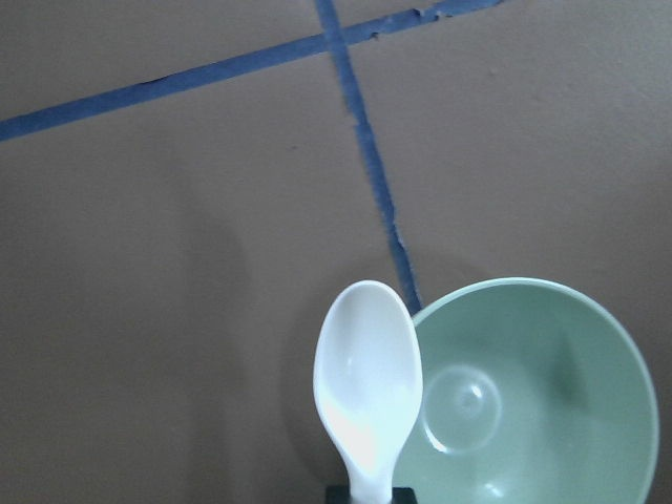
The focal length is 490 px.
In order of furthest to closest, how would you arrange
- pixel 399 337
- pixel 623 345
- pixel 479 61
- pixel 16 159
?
pixel 479 61 > pixel 16 159 > pixel 623 345 > pixel 399 337

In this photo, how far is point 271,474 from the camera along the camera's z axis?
247 millimetres

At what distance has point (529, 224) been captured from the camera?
270 millimetres

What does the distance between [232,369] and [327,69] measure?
0.164 m

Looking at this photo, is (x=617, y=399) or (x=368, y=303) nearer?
(x=368, y=303)

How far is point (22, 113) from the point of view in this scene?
240mm

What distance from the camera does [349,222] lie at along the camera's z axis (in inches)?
10.14

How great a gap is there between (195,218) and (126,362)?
0.259 ft

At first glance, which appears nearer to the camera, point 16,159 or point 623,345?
point 623,345

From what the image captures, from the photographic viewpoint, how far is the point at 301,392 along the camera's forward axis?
0.251 m

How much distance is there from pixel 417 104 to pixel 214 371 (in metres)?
0.176

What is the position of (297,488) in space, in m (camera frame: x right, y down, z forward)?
(-0.020, 0.119, 0.249)

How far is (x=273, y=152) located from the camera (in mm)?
254

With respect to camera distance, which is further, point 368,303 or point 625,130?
point 625,130

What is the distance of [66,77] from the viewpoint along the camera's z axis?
0.243 meters

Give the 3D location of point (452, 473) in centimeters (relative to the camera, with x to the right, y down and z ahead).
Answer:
(6.0, 11.3, 25.3)

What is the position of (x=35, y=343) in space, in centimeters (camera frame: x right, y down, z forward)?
(-14.7, 4.3, 23.7)

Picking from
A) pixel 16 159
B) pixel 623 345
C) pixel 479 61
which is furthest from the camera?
pixel 479 61

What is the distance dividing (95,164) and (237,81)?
0.083 m

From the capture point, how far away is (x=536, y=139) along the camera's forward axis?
27.2 centimetres

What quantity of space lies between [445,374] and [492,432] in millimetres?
41

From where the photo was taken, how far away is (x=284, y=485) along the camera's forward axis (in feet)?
0.813

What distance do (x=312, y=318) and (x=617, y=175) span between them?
0.628 ft
